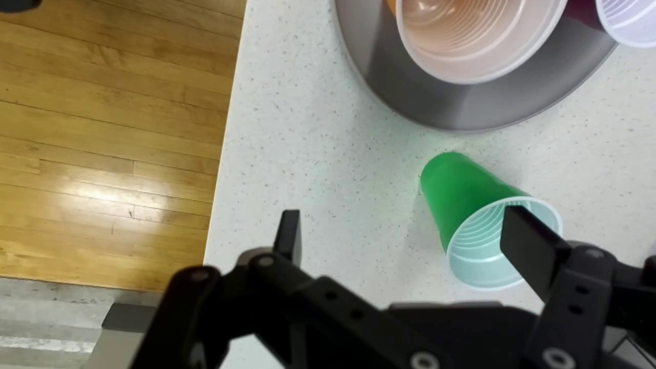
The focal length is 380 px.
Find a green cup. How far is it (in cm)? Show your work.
Location: (468, 196)
Opposite edges: (452, 271), (503, 182)
Apparent span = sqrt((503 - 452)^2 + (271 - 182)^2) = 103 px
Real span ≈ 8.4 cm
Distance = focal length * real span / apparent span = 380 * 8.4 / 103 = 31.0 cm
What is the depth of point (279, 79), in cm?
32.0
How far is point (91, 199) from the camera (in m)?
1.280
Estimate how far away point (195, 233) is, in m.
1.392
